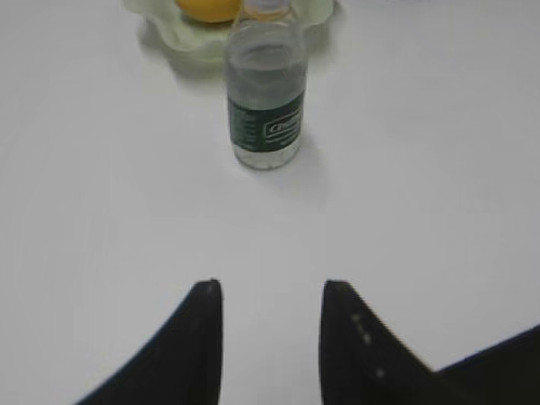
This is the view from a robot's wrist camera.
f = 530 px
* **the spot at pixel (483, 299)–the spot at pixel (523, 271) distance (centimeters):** 4
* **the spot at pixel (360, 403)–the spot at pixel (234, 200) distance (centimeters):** 34
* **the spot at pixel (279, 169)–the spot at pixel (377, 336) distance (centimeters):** 34
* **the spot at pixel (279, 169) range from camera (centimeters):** 43
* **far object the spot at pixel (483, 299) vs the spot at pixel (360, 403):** spot at pixel (483, 299)
